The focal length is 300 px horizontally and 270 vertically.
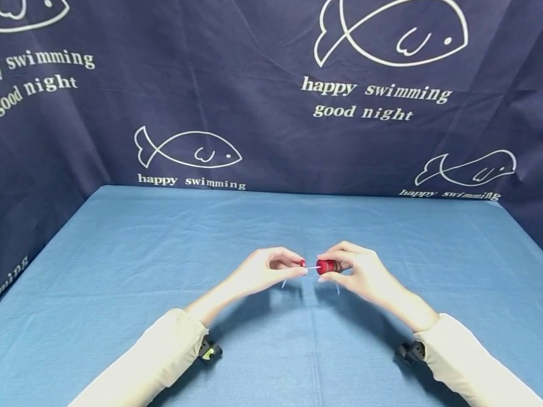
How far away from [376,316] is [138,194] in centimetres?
59.6

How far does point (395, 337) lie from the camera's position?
44.2 cm

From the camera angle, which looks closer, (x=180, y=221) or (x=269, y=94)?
(x=269, y=94)

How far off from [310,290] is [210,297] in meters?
0.19

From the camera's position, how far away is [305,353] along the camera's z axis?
42.3 cm

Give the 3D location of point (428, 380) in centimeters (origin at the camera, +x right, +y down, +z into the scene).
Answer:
(21.7, 27.2, 39.1)

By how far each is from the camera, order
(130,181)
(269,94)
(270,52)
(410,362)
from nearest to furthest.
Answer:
(410,362), (270,52), (269,94), (130,181)

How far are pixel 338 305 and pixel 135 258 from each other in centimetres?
38.0

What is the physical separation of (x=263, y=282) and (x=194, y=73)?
0.42 meters

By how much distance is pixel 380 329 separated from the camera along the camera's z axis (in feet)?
1.49

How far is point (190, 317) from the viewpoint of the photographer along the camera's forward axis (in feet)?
1.24

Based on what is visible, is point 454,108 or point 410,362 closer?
point 410,362

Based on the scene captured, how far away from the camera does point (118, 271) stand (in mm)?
548

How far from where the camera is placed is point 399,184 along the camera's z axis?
27.66 inches

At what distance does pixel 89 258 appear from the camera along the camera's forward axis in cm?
57.5

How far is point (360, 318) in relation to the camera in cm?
46.9

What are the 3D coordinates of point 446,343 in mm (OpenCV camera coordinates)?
(201, 179, 325)

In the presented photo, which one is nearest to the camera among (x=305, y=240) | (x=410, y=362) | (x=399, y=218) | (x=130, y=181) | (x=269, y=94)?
(x=410, y=362)

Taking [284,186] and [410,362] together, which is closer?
[410,362]

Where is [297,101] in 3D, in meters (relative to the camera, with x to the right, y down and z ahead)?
(0.048, -0.205, 0.553)

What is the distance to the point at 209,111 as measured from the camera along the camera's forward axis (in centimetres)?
60.9

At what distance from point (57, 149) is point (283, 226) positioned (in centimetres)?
48.8

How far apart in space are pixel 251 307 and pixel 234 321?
0.04 metres
